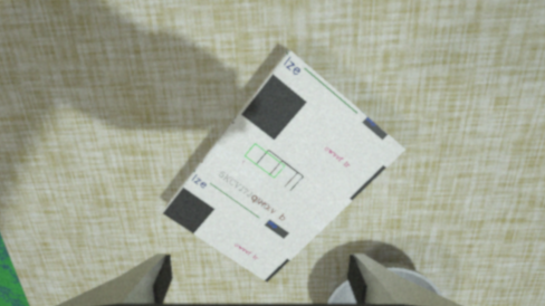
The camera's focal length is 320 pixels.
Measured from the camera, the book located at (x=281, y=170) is 25.8 centimeters away.
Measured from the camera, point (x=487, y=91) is 25.8 centimeters away.
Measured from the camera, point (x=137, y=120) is 26.7 centimeters away.
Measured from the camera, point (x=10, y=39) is 24.4 centimeters away.
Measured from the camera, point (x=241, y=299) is 33.6 centimeters away.
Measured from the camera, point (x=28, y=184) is 28.9 centimeters away.
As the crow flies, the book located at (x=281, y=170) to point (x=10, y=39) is 23.7 centimeters.
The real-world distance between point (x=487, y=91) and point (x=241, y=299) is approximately 29.8 centimeters.
